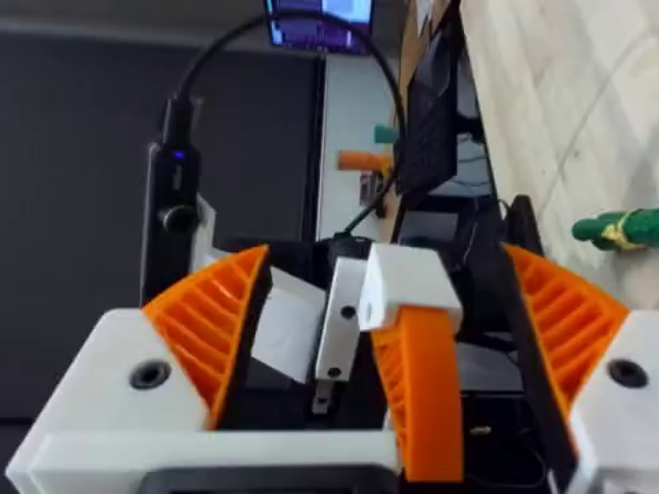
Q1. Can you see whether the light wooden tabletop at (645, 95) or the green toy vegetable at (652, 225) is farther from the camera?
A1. The light wooden tabletop.

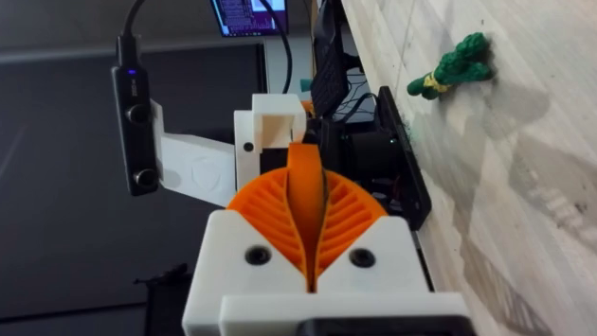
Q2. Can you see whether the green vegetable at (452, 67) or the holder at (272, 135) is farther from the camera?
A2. The green vegetable.

